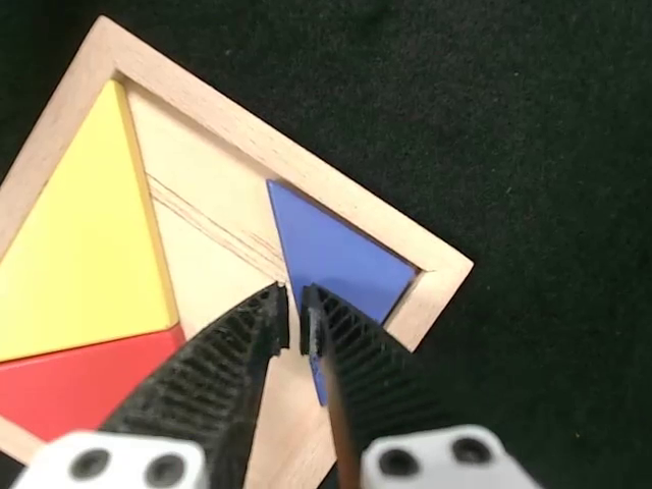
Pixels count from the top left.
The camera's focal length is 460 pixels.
**Question:** At what distance from the camera does the smaller dark blue triangle @ (336, 260) appear? Use centimeters.
**Answer:** 13.3 centimetres

**Question:** Estimate depth: pixel (542, 230). Use centimeters.
**Answer:** 13.9 centimetres

**Question:** What depth would a depth sensor at the camera report for pixel (175, 342)? Use centimeters.
**Answer:** 13.4 centimetres

**Question:** I want to know how far pixel (565, 274) is from the camera. Use centimeters.
**Answer:** 14.1 centimetres

**Question:** Based on this photo, what's the distance between the smaller dark blue triangle @ (336, 260) and pixel (522, 230)? Use centimeters.
**Answer:** 5.7 centimetres

**Question:** Determine the distance from pixel (155, 321) to pixel (542, 230). Use centimeters.
**Answer:** 11.7 centimetres

**Question:** What is the depth value of pixel (213, 125)? Use centimeters.
**Answer:** 12.8 centimetres

